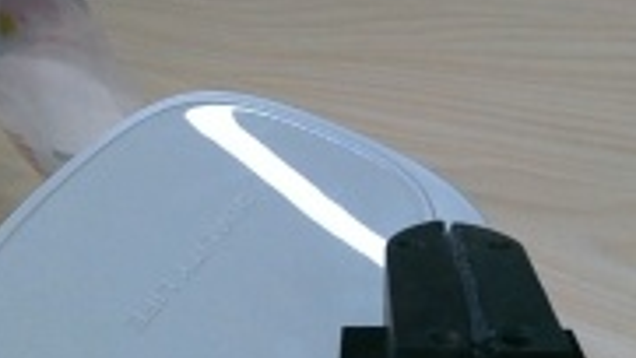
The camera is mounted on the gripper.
[request] Who is nearer to the camera, the surface at (472, 128) or the surface at (486, 1)?
[reply] the surface at (472, 128)
[request] How far is the surface at (472, 275) from where the picture was taken (millimeters)?
[reply] 93 mm
[request] In this picture, how far from the camera is the surface at (409, 149) (millimeters)?
[reply] 341 mm
[request] Is the surface at (254, 33) less than 1000 mm out from the lens? (yes/no)
[reply] yes
[request] Say how far the surface at (606, 85) is from the surface at (409, 149). In millimeters, please.
[reply] 89 mm
[request] Give me the range from the camera to the surface at (606, 85). In millimeters, please.
[reply] 325 mm
[request] How far is it from the surface at (254, 33) over to the surface at (472, 128) (millimeters)?
[reply] 193 mm
[request] At what distance from the camera does the surface at (599, 349) appear (millimeters)?
[reply] 230 mm
